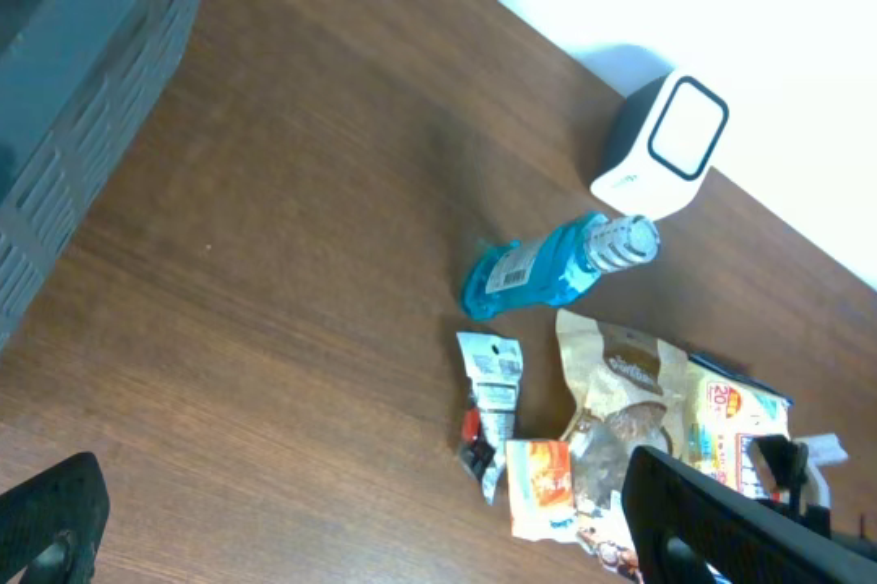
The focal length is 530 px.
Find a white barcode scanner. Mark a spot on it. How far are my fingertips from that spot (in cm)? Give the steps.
Where the fingertips would meet: at (363, 479), depth ≈ 9.5 cm
White barcode scanner: at (671, 119), depth ≈ 49.7 cm
Ahead = object depth - fingertip depth = 49.7 - 9.5 = 40.2 cm
Right of the fingertips ≈ 28.9 cm
Down from the fingertips ≈ -19.9 cm
Distance = √(ahead² + right² + down²) = √(40.2² + 28.9² + (-19.9)²) = 53.4 cm
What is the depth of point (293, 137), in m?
0.434
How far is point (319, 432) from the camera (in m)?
0.407
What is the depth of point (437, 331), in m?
0.458
